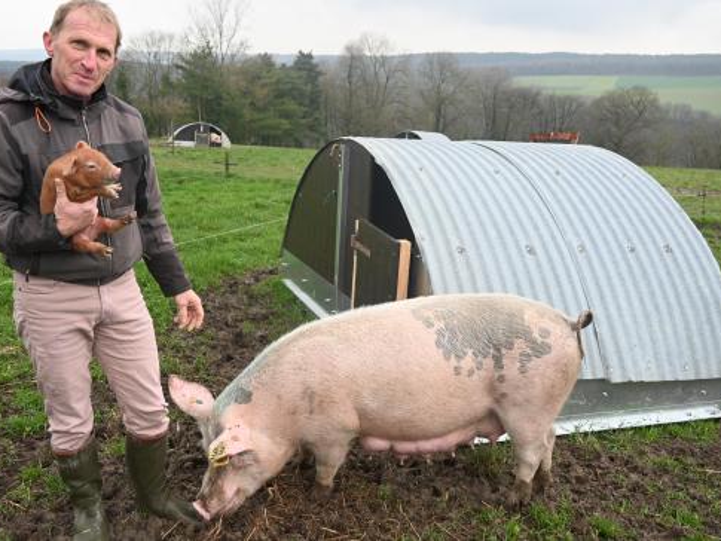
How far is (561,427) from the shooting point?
4813 mm

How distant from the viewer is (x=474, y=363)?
139 inches

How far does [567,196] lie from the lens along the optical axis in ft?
19.2

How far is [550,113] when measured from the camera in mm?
63458

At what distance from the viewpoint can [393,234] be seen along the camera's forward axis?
22.5 feet

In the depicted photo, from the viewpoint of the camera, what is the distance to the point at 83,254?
8.83ft

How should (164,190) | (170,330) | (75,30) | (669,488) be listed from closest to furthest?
(75,30) → (669,488) → (170,330) → (164,190)

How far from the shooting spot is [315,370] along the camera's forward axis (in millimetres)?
3349

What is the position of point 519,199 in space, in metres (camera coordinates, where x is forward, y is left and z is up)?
(5.68, -1.42, 0.63)

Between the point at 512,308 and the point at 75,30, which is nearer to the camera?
the point at 75,30

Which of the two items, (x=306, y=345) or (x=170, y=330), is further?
(x=170, y=330)

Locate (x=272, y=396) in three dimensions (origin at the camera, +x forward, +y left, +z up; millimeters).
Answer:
(3322, 472, -674)

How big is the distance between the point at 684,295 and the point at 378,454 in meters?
3.09

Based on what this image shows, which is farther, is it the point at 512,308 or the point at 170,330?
the point at 170,330

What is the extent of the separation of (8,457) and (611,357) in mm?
4499

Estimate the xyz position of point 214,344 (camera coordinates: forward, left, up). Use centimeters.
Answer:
(627, 149, -75)

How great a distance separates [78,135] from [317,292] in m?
5.00

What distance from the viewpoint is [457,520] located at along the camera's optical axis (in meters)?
3.73

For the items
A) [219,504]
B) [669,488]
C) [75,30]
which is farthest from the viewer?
[669,488]

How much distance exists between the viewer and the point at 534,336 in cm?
362

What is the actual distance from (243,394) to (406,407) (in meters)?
0.90

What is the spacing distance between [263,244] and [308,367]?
7.53m

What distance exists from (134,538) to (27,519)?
0.71m
